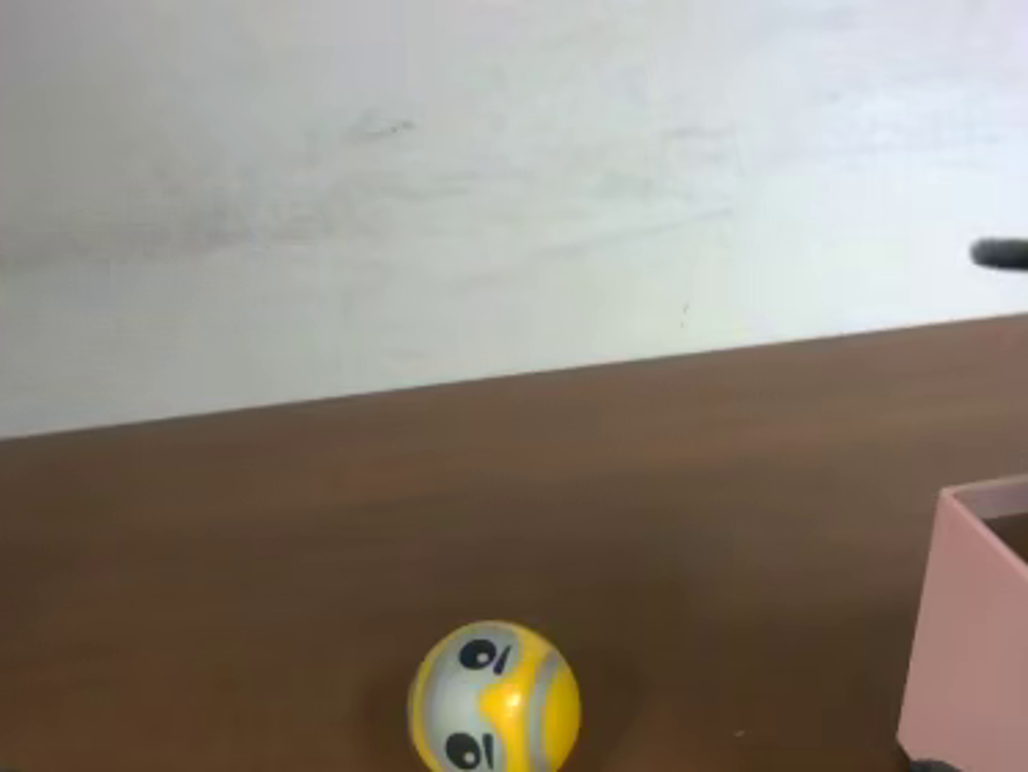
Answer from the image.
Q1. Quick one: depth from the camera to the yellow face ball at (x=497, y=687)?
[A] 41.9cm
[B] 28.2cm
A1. B

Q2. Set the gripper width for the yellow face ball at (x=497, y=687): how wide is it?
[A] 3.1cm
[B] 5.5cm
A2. B

